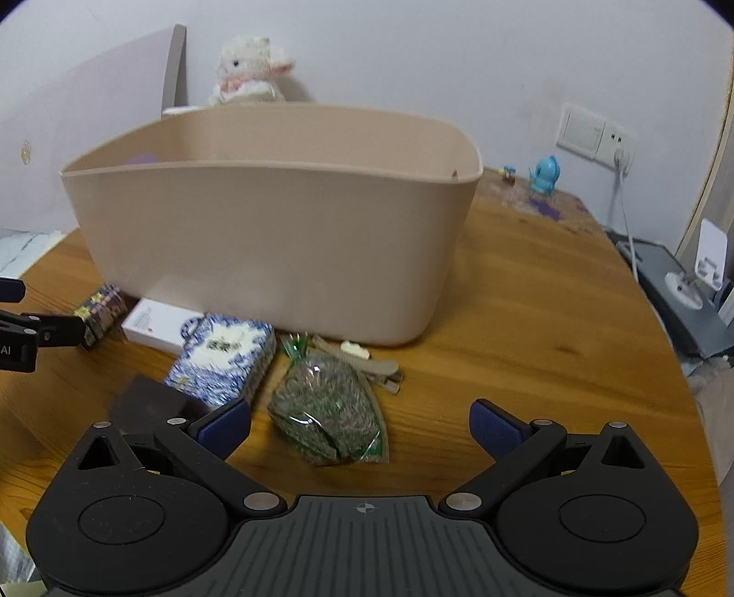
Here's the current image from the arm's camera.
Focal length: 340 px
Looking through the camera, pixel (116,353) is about 7.7 in away.
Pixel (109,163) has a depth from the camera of 8.4 in.
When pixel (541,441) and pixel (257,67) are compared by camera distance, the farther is pixel (257,67).
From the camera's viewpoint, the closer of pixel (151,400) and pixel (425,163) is pixel (151,400).
